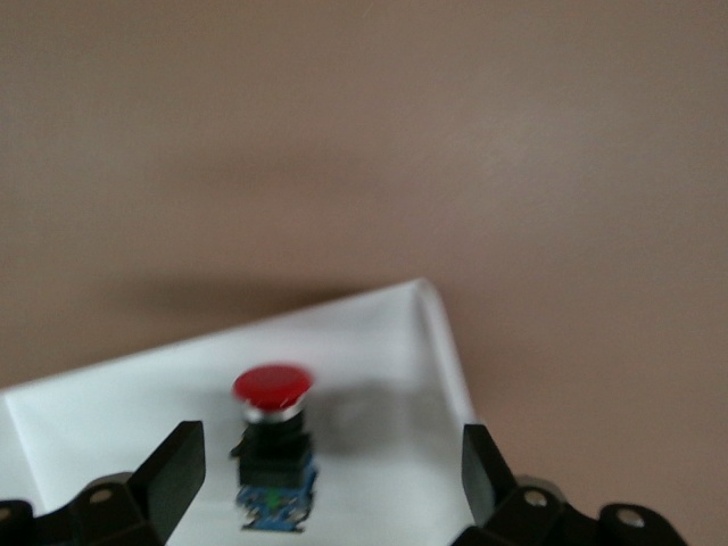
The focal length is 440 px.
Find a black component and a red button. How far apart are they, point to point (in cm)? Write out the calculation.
Black component: at (274, 452), depth ≈ 21.8 cm
Red button: at (271, 387), depth ≈ 22.1 cm
Gap across the image ≈ 3.2 cm
Depth gap = 22.1 - 21.8 = 0.3 cm
Total distance = sqrt(gap across the image^2 + depth gap^2) = sqrt(3.2^2 + 0.3^2) = 3.2 cm
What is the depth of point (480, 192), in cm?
35.8
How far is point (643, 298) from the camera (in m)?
0.356
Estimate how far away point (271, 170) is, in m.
0.371
